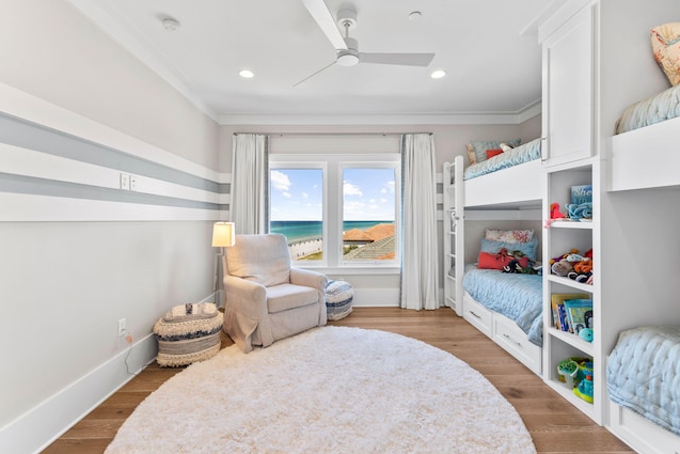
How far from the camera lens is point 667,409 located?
1.30m

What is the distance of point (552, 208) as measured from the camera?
79.5 inches

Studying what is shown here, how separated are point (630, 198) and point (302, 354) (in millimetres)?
2443

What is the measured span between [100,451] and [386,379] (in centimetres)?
165

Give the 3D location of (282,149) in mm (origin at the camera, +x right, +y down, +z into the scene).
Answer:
(-766, -1039, 3883)

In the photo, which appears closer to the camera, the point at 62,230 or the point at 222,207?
the point at 62,230

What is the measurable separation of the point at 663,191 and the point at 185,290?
3797 millimetres

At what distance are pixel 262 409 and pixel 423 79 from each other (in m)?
3.10

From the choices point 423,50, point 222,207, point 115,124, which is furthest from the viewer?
point 222,207

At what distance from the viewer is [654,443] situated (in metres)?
1.39

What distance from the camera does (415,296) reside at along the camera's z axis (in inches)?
147

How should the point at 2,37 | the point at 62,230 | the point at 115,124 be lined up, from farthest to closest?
1. the point at 115,124
2. the point at 62,230
3. the point at 2,37

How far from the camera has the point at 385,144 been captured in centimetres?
389

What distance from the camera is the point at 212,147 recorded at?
367cm

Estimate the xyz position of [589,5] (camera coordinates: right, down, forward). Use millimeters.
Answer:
(1443, -1275, 1674)

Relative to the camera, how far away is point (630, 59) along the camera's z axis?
165 centimetres

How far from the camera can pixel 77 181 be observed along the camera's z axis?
5.65 ft

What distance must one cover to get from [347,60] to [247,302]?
2.11 meters

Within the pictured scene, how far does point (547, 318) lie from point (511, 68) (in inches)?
87.5

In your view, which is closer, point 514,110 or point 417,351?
point 417,351

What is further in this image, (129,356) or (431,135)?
(431,135)

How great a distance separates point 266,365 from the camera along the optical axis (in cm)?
224

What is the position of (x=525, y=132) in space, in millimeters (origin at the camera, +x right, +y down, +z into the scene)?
(2376, -1199, 3707)
